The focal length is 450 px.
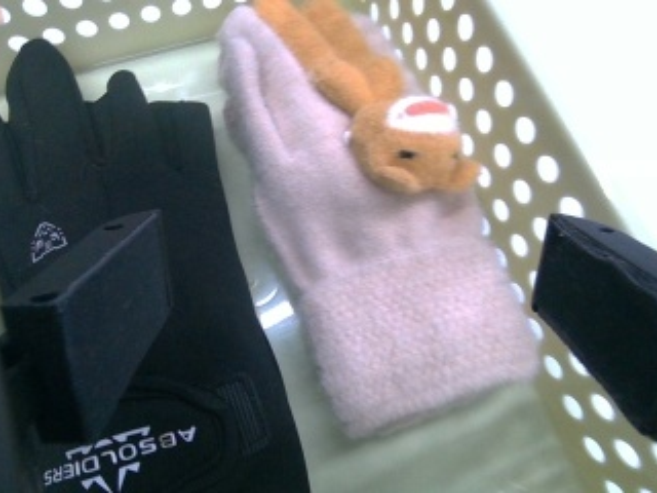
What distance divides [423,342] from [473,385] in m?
0.020

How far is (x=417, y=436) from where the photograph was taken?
0.173 m

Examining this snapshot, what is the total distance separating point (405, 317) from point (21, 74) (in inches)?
7.22

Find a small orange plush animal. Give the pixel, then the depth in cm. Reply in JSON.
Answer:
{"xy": [382, 114], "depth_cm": 15.4}

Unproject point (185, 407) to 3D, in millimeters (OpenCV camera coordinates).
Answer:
(-43, 49, 134)

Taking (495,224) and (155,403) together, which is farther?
(495,224)

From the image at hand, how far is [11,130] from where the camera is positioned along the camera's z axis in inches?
6.91

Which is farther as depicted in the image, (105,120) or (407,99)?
(105,120)

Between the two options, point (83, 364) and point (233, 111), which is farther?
point (233, 111)

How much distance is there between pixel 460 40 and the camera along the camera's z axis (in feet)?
0.541

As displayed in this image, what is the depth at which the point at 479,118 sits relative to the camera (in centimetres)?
16.7

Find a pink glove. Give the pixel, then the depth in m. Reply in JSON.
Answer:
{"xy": [382, 268], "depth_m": 0.155}

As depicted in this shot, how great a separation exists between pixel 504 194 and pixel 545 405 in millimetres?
86

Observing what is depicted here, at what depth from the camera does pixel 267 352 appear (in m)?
0.157

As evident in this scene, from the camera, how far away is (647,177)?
0.227m

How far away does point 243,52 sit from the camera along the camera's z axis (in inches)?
7.34

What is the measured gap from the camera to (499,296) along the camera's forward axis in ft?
0.501

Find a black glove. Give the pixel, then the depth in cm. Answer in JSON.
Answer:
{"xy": [93, 206], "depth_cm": 16.0}

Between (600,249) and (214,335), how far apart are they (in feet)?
0.371

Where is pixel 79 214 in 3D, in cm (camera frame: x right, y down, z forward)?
(-8.9, -1.1, 15.8)
